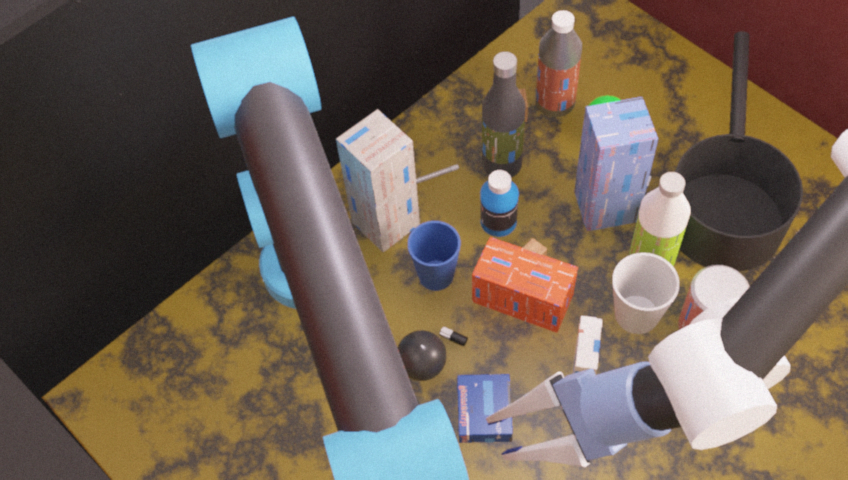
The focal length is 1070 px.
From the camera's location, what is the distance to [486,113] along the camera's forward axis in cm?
146.6

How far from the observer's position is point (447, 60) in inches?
76.85

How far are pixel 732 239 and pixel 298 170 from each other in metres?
0.66

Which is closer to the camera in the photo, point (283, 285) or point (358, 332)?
point (358, 332)

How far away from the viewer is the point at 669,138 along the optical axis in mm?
1603

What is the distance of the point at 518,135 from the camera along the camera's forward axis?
149.9 centimetres

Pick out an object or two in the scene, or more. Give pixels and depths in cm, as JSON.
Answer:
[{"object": "box", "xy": [523, 284], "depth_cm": 139.6}, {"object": "plug", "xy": [454, 336], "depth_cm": 143.3}]

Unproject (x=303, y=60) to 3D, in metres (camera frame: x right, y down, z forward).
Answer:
(-0.118, -0.176, 1.047)

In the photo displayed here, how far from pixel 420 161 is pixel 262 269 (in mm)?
298

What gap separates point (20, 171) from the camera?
1350mm

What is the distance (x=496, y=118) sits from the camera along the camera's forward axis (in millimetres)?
1459

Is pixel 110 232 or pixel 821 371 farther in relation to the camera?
pixel 110 232

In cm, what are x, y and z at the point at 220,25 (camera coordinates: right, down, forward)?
(-27.7, -29.2, 145.0)

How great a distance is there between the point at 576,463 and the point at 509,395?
0.794 ft

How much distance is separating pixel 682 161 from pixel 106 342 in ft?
3.10

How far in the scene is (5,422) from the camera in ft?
7.66

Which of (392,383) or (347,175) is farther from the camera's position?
(347,175)

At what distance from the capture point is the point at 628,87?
165.7 cm
